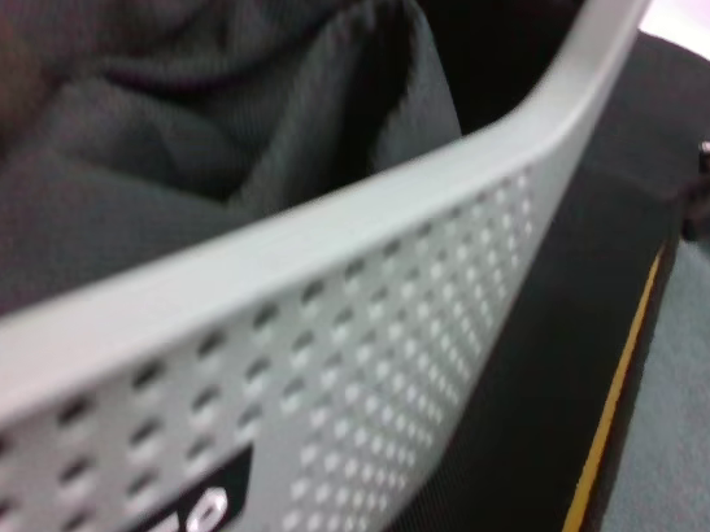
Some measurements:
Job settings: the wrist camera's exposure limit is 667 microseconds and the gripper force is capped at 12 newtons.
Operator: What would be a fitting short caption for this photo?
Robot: Pale perforated basket near dark fabric
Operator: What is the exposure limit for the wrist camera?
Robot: The wrist camera's exposure limit is 667 microseconds.
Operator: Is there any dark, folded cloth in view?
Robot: Yes, there is.
Operator: Is the point at <306, 138> farther from the camera than point <457, 378>, or is it the other way around?
Robot: point <457, 378>
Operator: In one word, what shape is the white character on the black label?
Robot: Oval
Operator: Let me know the depth of the storage box at <386, 358>. [centimetres]
Robot: 15.3 centimetres
